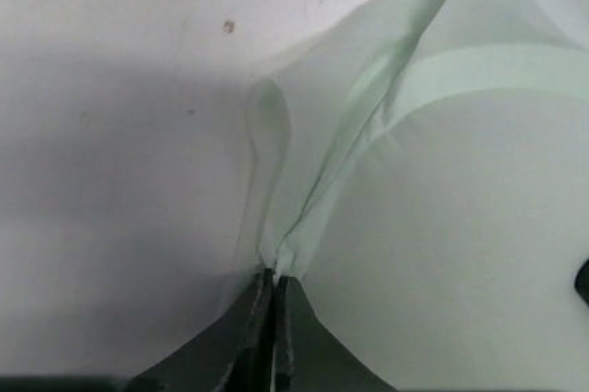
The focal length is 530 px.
[request] How far ahead along the tool axis is the fabric at column 475, row 136 from the TCP in m? Number only.
[reply] 0.045
[request] Looking down from my wrist, is the fabric at column 475, row 136 off to my left?
[reply] no
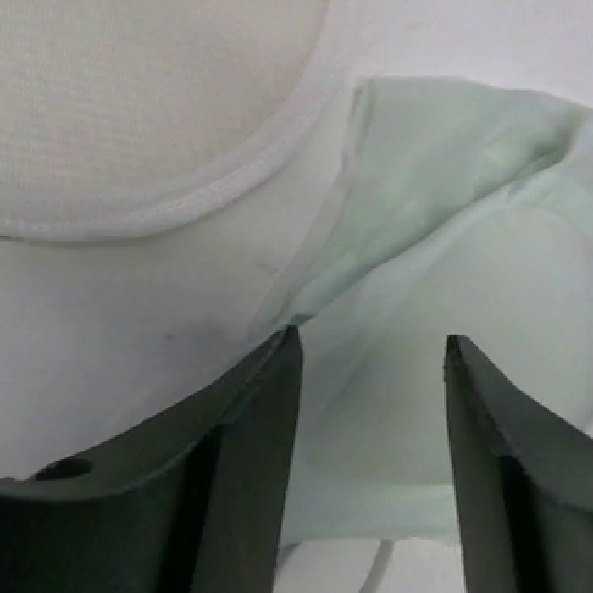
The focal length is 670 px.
[request] How far ahead along the tool axis is the fabric at column 470, row 224 from the TCP in m? Number only.
[reply] 0.076
[request] Looking down from my wrist, is the fabric at column 470, row 224 off to my left?
[reply] no
